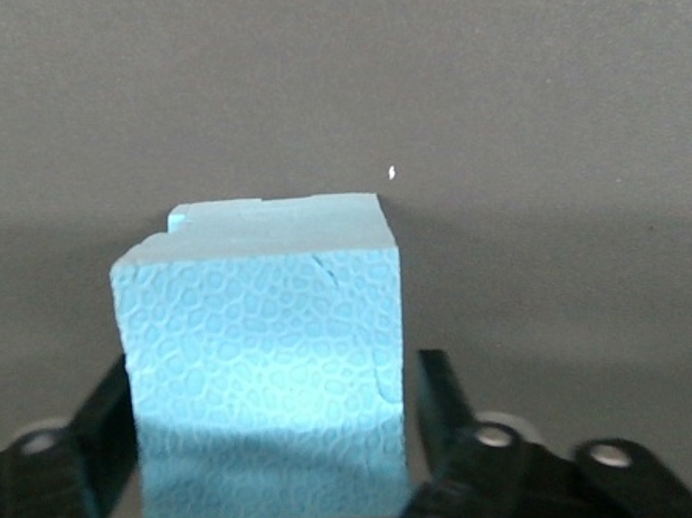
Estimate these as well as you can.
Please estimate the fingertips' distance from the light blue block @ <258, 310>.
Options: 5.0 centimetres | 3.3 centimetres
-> 5.0 centimetres
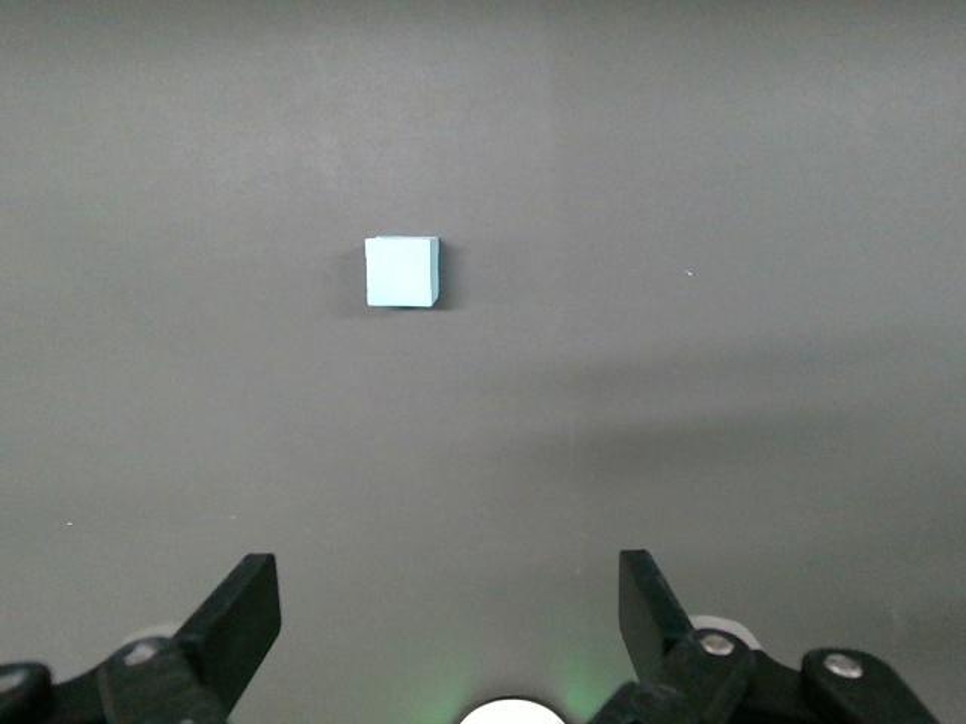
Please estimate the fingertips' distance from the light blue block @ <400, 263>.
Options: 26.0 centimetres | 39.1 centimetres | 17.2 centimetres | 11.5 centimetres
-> 39.1 centimetres
